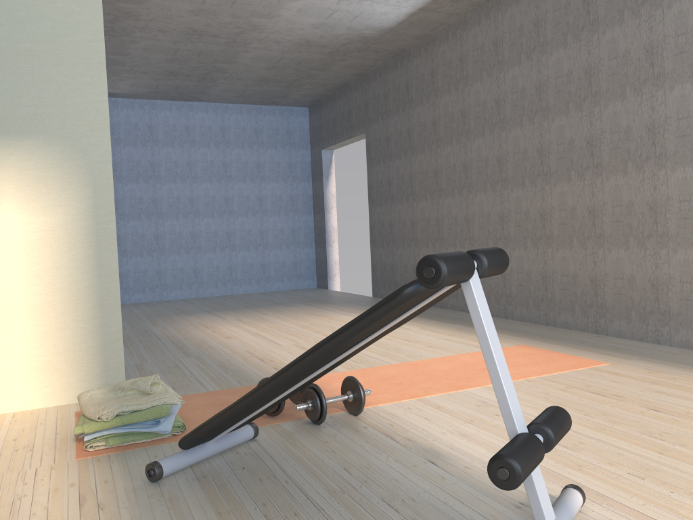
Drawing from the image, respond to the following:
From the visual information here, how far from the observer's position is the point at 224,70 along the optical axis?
22.9 ft

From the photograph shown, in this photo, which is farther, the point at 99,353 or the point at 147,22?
the point at 147,22

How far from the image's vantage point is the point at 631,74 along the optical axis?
13.0 ft

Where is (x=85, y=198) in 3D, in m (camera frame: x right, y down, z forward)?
(-1.34, -0.32, 3.09)

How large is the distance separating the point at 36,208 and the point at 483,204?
3722 millimetres

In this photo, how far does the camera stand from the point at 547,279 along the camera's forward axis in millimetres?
4764

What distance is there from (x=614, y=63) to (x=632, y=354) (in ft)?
6.40

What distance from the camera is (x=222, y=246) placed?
8681 millimetres

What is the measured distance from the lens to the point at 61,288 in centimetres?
306

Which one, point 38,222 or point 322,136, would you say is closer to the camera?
point 38,222

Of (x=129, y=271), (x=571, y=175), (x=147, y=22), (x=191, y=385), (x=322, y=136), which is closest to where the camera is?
(x=191, y=385)

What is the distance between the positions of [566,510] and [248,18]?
4.94 m

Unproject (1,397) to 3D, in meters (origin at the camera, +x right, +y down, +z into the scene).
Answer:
(-1.70, 0.67, 2.95)

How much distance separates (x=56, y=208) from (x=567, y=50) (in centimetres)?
364

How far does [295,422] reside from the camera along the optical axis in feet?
8.56

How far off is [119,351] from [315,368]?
1762 mm

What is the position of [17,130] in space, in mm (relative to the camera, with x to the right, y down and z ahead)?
(-1623, -639, 2958)

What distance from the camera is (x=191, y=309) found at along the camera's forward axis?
23.4 feet

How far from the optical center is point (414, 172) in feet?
21.3

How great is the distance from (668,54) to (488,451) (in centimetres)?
290

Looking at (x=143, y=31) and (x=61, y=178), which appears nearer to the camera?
(x=61, y=178)

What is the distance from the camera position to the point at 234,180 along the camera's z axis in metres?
8.74

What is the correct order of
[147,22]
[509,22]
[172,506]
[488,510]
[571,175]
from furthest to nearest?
1. [147,22]
2. [509,22]
3. [571,175]
4. [172,506]
5. [488,510]
